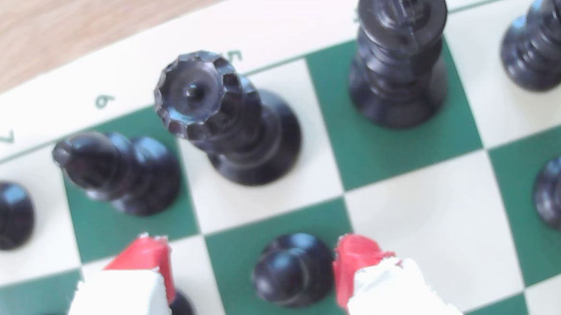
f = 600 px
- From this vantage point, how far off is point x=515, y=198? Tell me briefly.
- The depth is 13.6 centimetres.
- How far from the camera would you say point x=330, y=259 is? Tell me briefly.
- Close to 14.0 centimetres.
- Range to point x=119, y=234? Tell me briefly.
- Estimated at 15.2 centimetres.
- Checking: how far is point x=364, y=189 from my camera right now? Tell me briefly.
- Roughly 14.3 centimetres.
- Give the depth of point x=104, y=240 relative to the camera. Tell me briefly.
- Somewhere near 15.3 centimetres.
